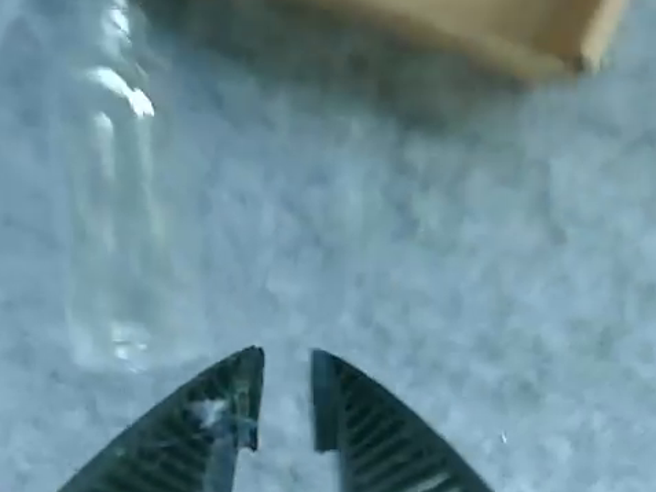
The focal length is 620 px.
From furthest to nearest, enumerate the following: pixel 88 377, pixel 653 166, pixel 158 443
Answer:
1. pixel 88 377
2. pixel 653 166
3. pixel 158 443

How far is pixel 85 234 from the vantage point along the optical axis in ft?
0.714

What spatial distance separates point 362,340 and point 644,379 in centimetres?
9.5

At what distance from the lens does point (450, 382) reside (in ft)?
0.703

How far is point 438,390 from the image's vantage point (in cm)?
21.5

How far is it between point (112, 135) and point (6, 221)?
0.050m

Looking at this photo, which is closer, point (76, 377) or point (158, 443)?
point (158, 443)

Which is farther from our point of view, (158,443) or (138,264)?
(138,264)

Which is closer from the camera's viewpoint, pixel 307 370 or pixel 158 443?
pixel 158 443

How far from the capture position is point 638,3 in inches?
7.70

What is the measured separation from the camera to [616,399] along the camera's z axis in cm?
21.1

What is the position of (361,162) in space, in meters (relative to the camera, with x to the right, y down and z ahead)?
(0.011, -0.028, 0.208)

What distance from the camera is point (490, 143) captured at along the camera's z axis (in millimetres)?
204

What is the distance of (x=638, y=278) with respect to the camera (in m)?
0.205

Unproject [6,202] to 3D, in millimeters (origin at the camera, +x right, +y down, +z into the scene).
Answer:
(-113, -15, 218)

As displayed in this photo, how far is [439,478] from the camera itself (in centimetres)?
9.1

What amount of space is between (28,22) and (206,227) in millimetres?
91

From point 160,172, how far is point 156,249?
0.088 ft

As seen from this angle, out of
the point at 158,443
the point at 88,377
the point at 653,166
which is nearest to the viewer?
the point at 158,443

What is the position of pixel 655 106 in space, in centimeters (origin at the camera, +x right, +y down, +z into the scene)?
(10.4, -4.4, 19.9)

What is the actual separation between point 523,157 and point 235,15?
0.345 ft

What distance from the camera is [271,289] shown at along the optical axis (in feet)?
0.706

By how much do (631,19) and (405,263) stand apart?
10.4 cm
